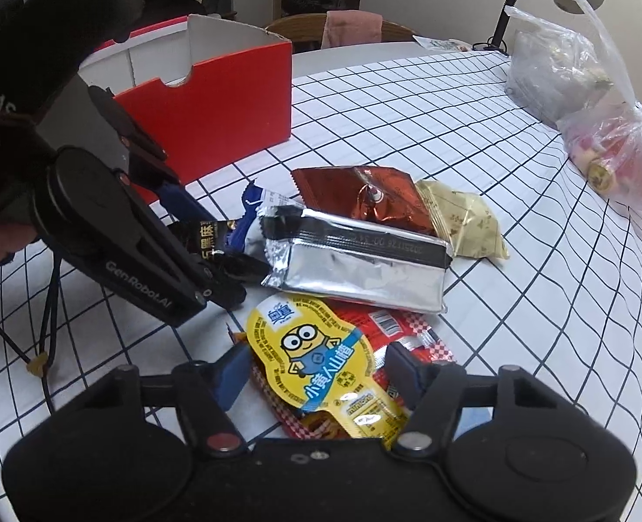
(1) Camera-wise, the surface at (x=213, y=224) or the surface at (x=382, y=61), which is closer? Tell me briefly.
Solution: I'd say the surface at (x=213, y=224).
(2) So is the surface at (x=490, y=153) further from the camera than 0.66 metres, would you say?
Solution: No
(3) I want to know how far the surface at (x=194, y=161) is from the camera. Measure in m. No need to be exact. Tell me briefly.
Solution: The depth is 0.26 metres.
(4) What's the depth of the surface at (x=582, y=228) in this frame? Measure in m. No need to be exact. Tell me briefly.
Solution: Close to 0.29 metres.
(5) the depth at the surface at (x=108, y=153)? Measure in m. No need to be exact. Tell me briefly.
Solution: Maybe 0.12 metres.
